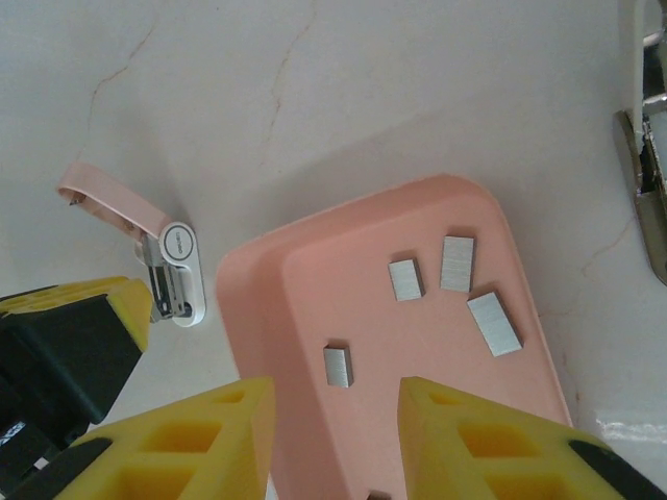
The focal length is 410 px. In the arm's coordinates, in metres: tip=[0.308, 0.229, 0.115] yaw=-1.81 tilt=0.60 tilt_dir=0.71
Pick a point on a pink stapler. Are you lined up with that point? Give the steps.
Pink stapler: pixel (165, 242)
Where the gripper would land if it went straight down: (445, 301)
Error right in the image ≈ -0.156 m
Error up in the image ≈ 0.020 m
Image right, in the arm's axes = (cos(yaw), sin(yaw)) = (cos(-1.81), sin(-1.81)) = (-0.237, -0.972)
Image up, in the arm's axes = (-sin(yaw), cos(yaw)) = (0.972, -0.237)
Move = error right × image right + error up × image up = -0.156 × (-0.237, -0.972) + 0.020 × (0.972, -0.237) = (0.056, 0.147) m
New position = tip + move = (0.308, 0.229) + (0.056, 0.147) = (0.364, 0.376) m
Length of the move = √(0.056² + 0.147²) = 0.157 m
Lined up (within 0.02 m)? 0.157 ≥ 0.02, so no
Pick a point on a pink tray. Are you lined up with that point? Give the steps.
Pink tray: pixel (309, 285)
Where the gripper would land if it went straight down: (445, 301)
Error right in the image ≈ -0.071 m
Error up in the image ≈ -0.001 m
Image right, in the arm's axes = (cos(yaw), sin(yaw)) = (cos(-1.81), sin(-1.81)) = (-0.237, -0.972)
Image up, in the arm's axes = (-sin(yaw), cos(yaw)) = (0.972, -0.237)
Move = error right × image right + error up × image up = -0.071 × (-0.237, -0.972) + (-0.001) × (0.972, -0.237) = (0.016, 0.069) m
New position = tip + move = (0.308, 0.229) + (0.016, 0.069) = (0.324, 0.298) m
Length of the move = √(0.016² + 0.069²) = 0.071 m
Lined up (within 0.02 m)? 0.071 ≥ 0.02, so no
